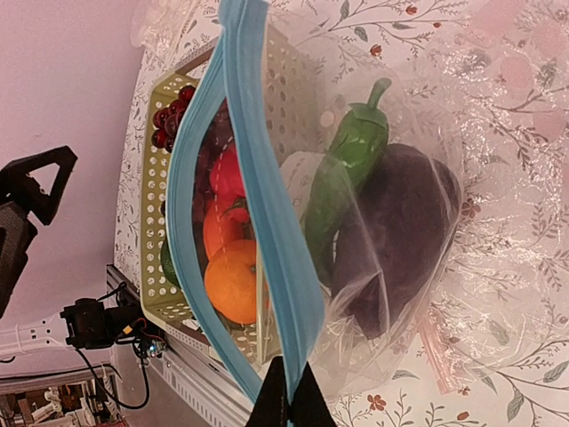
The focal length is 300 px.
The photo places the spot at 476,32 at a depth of 0.181 m.
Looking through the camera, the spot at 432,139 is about 0.210 m away.
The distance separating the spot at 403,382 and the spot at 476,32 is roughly 0.294 m.
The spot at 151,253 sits 0.345 m from the camera.
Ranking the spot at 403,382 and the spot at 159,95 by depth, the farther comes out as the spot at 159,95.
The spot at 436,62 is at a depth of 0.205 m.
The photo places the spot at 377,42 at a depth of 0.239 m.
